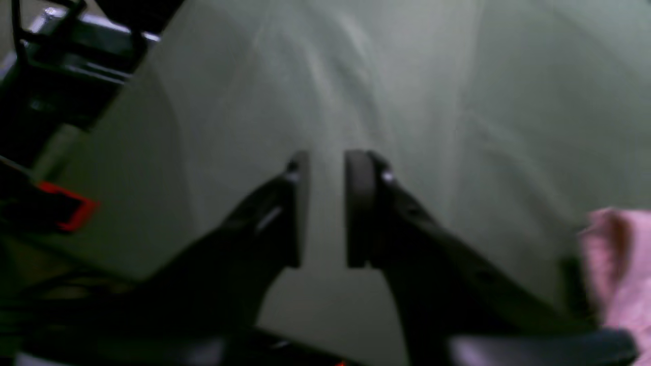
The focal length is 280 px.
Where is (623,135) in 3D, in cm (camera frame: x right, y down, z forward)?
(30.4, -5.2, 28.1)

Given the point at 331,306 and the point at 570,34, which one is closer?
the point at 331,306

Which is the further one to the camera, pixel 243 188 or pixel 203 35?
pixel 203 35

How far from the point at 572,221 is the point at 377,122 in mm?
199

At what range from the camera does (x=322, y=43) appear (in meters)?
0.31

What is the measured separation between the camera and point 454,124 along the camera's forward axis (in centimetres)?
27.8

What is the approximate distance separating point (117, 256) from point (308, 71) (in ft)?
0.81

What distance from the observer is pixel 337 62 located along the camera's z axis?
0.30 metres

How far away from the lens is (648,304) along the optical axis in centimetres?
20.7

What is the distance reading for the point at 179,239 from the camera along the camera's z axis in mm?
231

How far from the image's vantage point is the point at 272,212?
83mm

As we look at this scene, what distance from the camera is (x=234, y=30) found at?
1.039 feet

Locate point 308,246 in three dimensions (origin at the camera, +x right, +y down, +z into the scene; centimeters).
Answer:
(-1.8, 5.1, 23.1)

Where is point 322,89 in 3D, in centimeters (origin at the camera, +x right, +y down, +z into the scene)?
(-0.9, -10.1, 28.9)

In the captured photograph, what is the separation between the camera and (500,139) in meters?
0.27

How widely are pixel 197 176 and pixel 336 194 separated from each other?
0.13m

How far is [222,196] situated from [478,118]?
0.858ft

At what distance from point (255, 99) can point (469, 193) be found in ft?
0.75

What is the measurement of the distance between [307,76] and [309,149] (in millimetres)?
88

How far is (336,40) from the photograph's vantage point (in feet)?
1.03
